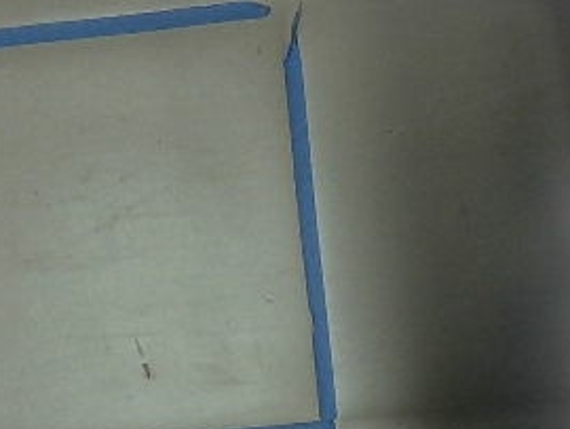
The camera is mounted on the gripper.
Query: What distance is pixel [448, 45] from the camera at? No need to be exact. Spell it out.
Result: Fifty-three centimetres.
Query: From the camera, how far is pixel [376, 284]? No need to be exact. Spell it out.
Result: Fifty-four centimetres.
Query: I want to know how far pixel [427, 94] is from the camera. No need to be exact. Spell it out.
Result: Fifty-three centimetres.
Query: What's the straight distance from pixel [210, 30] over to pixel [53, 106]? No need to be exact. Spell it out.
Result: Ten centimetres.
